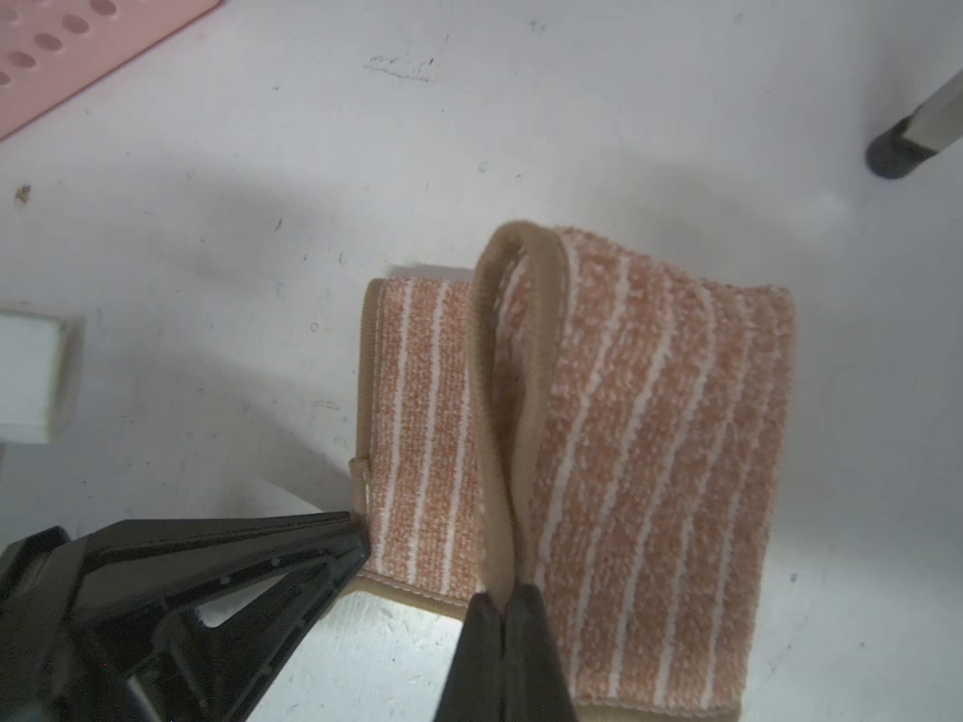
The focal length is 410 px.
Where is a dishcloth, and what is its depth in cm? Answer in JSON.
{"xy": [635, 525], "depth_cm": 11.4}
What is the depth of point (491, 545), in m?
0.091
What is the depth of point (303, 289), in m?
0.180
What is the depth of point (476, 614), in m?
0.082
